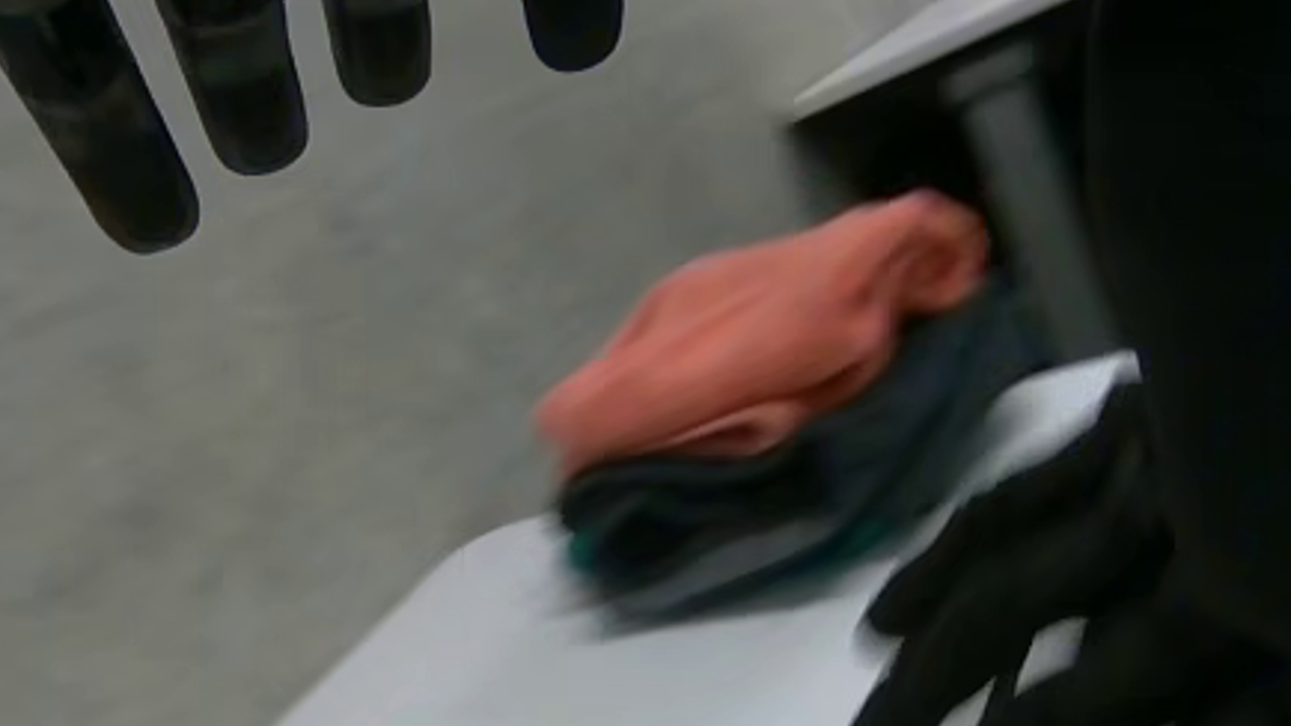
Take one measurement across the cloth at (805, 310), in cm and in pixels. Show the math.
Actual size ~ 25.6 cm
Endpoints: (559, 458), (969, 212)
Size in the image = sqrt((969 - 559)**2 + (458 - 212)**2) = 478 px
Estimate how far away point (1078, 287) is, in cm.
162.5
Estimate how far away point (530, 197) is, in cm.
114.6
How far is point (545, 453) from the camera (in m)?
1.088
